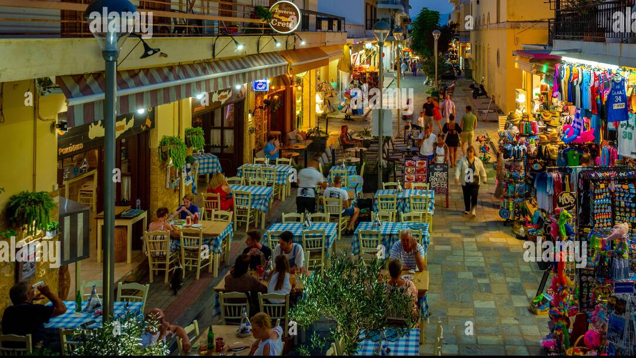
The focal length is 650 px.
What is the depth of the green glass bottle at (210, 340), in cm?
721.9
